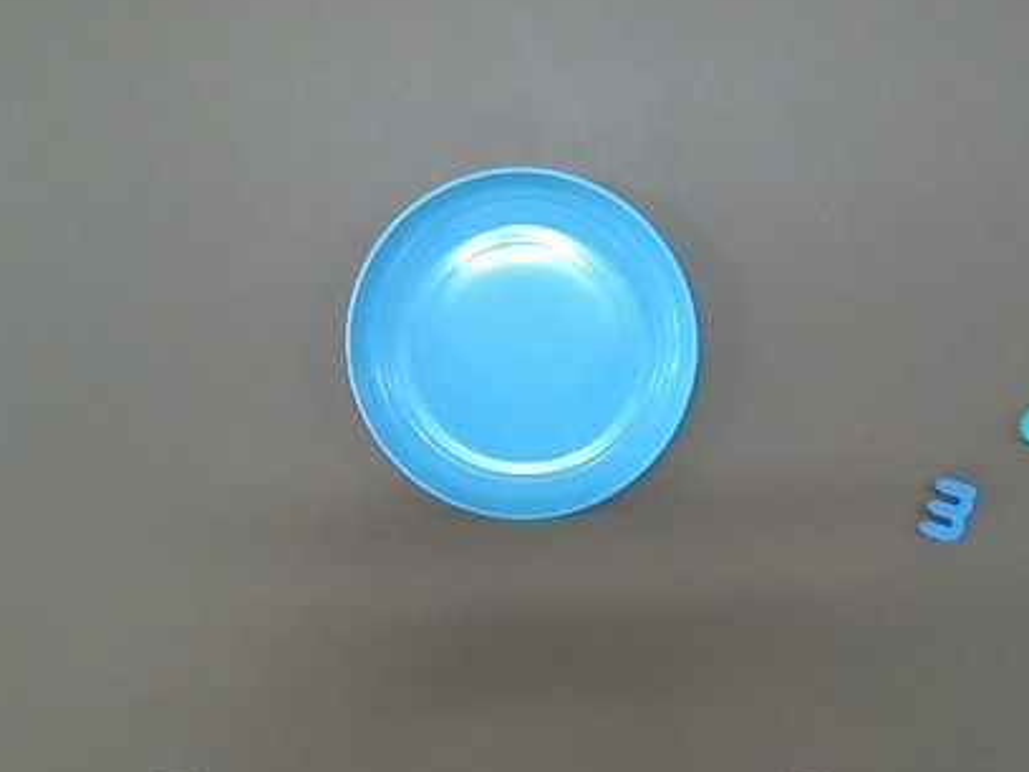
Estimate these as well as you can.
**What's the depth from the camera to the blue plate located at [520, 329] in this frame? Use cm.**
56.6 centimetres

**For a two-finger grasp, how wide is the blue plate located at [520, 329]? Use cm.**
19.6 centimetres

